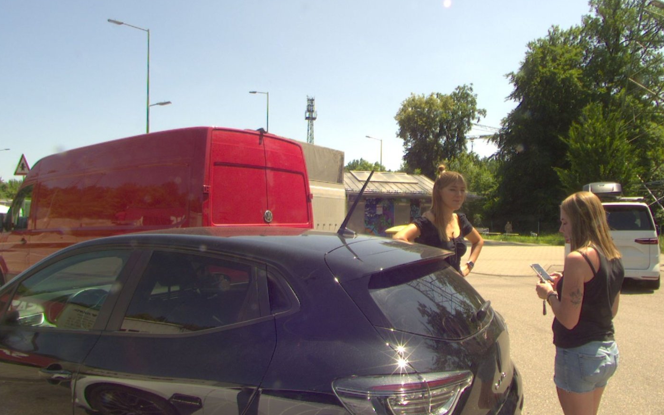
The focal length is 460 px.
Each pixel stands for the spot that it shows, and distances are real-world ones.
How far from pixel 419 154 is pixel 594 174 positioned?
1413 inches

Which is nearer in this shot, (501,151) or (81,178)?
(81,178)

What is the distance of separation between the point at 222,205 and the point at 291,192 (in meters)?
1.08

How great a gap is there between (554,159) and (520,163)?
4.54 meters

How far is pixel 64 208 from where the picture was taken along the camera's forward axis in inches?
267

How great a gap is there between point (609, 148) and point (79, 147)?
109 ft

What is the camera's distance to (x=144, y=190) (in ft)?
18.2

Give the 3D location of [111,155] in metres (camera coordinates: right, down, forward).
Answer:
(-2.88, -0.65, 6.17)

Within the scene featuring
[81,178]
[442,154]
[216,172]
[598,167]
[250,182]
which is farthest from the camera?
[442,154]

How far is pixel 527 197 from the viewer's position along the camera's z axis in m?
53.7

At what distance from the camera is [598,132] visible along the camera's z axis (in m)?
30.6

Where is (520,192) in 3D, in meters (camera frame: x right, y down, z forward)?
(21.29, -1.61, 51.81)

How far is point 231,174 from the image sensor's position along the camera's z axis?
17.1 ft

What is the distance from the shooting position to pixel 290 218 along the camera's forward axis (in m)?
5.87

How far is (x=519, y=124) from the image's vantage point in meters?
51.0

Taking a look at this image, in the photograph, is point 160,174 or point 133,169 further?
point 133,169

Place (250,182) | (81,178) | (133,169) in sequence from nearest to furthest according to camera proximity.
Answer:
1. (250,182)
2. (133,169)
3. (81,178)

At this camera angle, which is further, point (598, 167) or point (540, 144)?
point (540, 144)

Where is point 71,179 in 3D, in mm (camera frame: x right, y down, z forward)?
(-3735, -391, 6780)

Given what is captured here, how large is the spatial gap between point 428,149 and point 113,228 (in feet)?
204

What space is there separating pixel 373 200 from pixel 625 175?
697 inches

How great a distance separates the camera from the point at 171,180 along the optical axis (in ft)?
17.3

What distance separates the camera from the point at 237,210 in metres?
5.21
